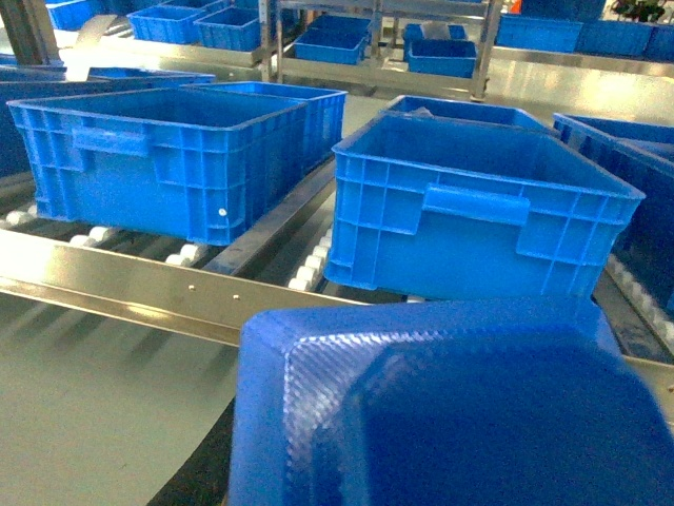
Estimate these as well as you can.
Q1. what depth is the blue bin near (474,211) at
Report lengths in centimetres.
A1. 44.4 centimetres

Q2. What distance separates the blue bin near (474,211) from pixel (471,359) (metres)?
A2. 0.376 metres

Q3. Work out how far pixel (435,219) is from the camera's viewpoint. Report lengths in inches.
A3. 18.7 inches

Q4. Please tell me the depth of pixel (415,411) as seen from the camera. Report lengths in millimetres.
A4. 76 millimetres

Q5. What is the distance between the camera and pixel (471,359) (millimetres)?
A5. 91 millimetres

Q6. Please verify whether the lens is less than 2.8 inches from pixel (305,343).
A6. no

